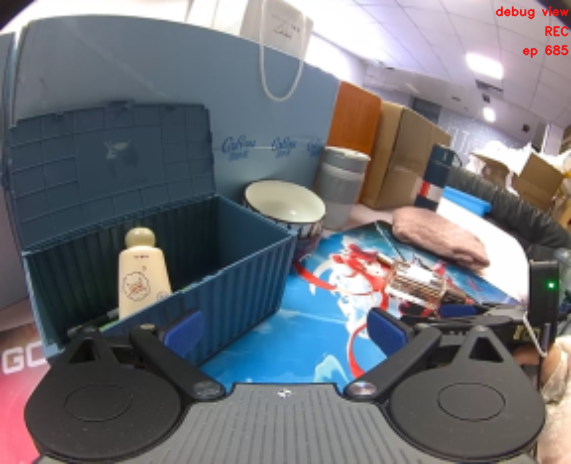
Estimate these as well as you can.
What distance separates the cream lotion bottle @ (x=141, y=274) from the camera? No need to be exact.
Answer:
It's 183 millimetres away.
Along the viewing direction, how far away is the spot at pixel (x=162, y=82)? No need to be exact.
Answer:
Around 195 millimetres.
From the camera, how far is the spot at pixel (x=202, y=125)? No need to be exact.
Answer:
Estimated at 246 millimetres.
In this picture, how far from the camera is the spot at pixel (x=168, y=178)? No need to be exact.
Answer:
Looks like 228 millimetres.
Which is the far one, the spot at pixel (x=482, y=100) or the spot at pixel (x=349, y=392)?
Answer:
The spot at pixel (x=482, y=100) sits farther back.
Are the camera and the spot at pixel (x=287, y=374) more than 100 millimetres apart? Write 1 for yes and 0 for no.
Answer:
1
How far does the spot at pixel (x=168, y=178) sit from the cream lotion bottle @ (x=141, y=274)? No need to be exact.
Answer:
Best guess: 97 millimetres.
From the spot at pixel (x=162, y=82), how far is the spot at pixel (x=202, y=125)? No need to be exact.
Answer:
approx 64 millimetres
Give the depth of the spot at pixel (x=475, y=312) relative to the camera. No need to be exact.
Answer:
Looks like 253 millimetres.
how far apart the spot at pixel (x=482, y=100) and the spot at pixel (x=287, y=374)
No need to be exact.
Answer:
approx 6064 millimetres
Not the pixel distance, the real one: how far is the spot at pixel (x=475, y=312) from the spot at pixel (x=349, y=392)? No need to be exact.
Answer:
I get 286 millimetres.
